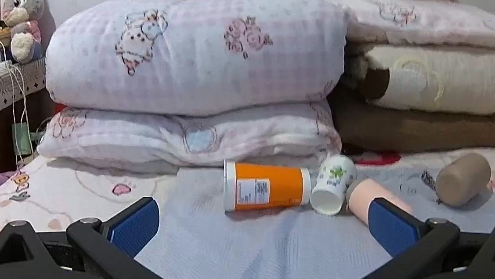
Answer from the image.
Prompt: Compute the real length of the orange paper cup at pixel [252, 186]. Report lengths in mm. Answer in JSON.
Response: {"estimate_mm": 139}

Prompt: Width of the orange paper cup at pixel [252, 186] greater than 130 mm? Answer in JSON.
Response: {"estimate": false}

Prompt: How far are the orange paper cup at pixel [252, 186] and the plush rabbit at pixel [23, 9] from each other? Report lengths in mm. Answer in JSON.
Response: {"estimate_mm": 1264}

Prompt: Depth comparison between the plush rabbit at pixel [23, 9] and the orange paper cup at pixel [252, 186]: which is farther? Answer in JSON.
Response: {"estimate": "plush rabbit"}

